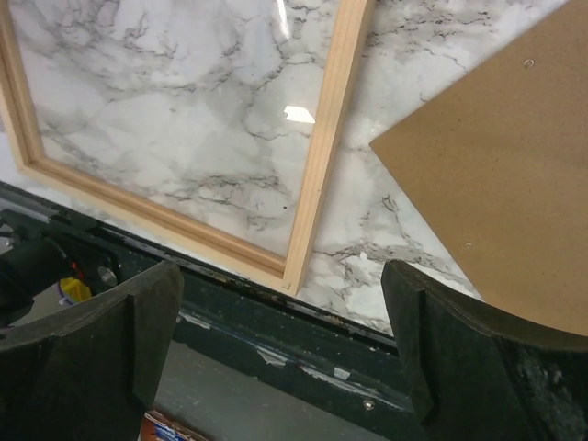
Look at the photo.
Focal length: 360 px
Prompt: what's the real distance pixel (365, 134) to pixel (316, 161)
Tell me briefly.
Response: Taking depth into account, pixel (365, 134) and pixel (316, 161) are 3.7 centimetres apart.

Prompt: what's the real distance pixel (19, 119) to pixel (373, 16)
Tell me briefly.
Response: Taking depth into account, pixel (19, 119) and pixel (373, 16) are 36.2 centimetres apart.

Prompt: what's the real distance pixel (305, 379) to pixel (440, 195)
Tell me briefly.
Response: Taking depth into account, pixel (305, 379) and pixel (440, 195) are 25.9 centimetres apart.

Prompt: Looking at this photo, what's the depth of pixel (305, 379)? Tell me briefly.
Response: Looking through the camera, pixel (305, 379) is about 38.9 centimetres away.

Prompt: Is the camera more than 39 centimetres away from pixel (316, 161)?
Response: no

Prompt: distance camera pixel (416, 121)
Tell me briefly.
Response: The depth of pixel (416, 121) is 21.9 centimetres.

